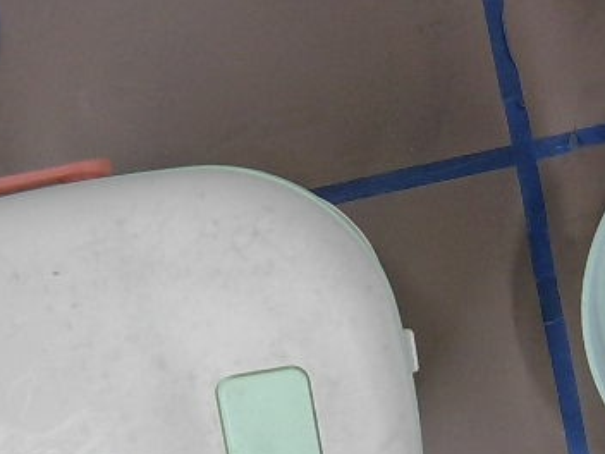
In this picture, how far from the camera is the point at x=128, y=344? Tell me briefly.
217 mm from the camera.

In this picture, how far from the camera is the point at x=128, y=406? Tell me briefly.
217 mm from the camera.

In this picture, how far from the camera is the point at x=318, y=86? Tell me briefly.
393 mm from the camera.

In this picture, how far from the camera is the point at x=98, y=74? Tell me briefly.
405 mm from the camera.

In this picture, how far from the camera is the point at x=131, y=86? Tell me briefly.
403 mm from the camera.

